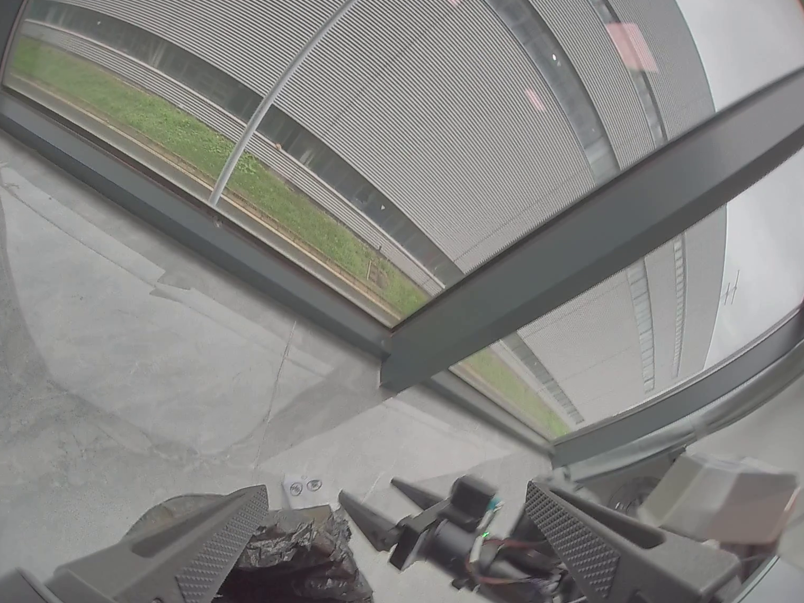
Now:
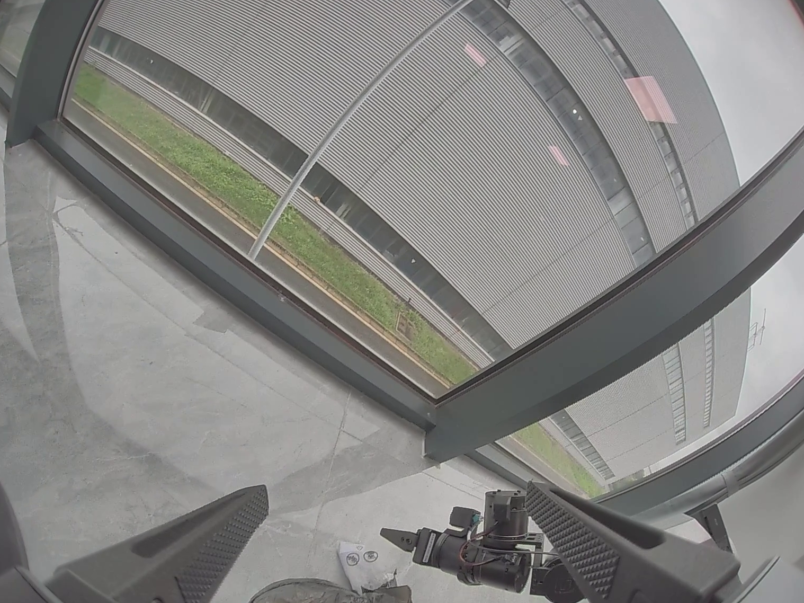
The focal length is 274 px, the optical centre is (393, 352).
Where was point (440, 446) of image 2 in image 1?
[395, 374]
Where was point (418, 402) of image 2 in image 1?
[373, 331]
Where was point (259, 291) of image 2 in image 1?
[194, 219]
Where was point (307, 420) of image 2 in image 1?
[247, 348]
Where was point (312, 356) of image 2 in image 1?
[252, 283]
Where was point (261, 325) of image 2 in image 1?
[197, 255]
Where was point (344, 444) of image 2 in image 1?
[288, 372]
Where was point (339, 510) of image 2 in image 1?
[283, 439]
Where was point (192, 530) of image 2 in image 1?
on the gripper
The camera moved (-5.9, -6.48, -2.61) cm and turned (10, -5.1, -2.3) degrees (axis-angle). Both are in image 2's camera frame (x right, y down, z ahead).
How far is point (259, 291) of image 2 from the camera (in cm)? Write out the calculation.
Same point in image 1: (194, 219)
Lens distortion: too large to triangulate
Depth by eye ≈ 51.3 cm
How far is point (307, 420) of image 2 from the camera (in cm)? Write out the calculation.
Same point in image 1: (247, 348)
Lens distortion: too large to triangulate
Depth by eye ≈ 49.5 cm
